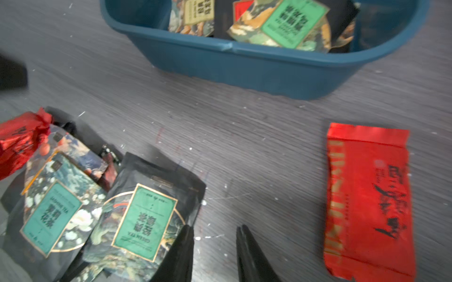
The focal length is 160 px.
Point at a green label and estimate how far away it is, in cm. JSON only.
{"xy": [145, 221], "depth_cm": 12.7}
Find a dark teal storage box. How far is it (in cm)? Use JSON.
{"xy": [294, 73], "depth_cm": 11.3}
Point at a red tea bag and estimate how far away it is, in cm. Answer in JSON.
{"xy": [369, 249], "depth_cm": 10.8}
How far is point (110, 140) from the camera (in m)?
0.18
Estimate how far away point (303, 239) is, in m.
0.12
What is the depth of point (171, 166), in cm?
15.9
